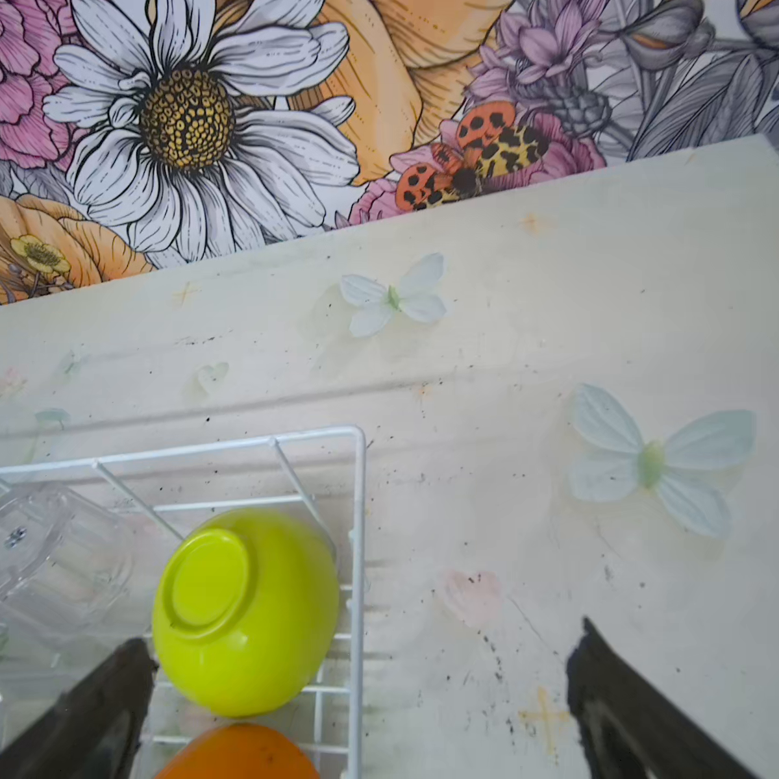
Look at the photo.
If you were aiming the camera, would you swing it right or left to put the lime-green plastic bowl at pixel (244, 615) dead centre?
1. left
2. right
1. left
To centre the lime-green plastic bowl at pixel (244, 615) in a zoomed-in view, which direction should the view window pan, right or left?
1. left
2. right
1. left
